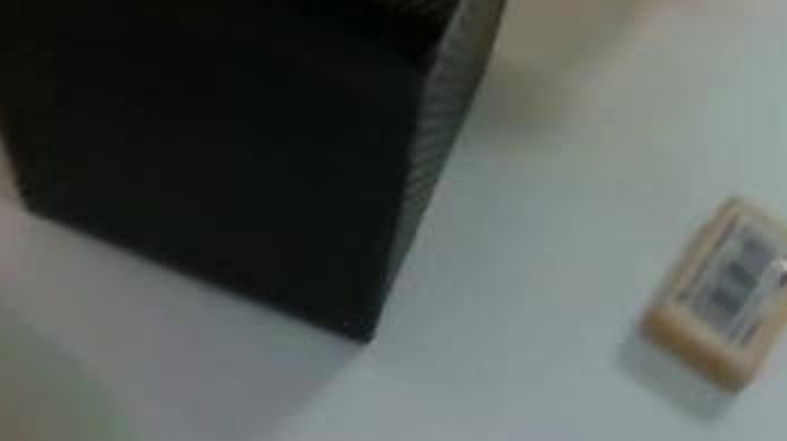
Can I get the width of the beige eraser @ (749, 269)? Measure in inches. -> 0.9
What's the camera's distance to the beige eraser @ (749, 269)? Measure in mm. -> 269
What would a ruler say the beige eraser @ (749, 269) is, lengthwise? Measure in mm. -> 34
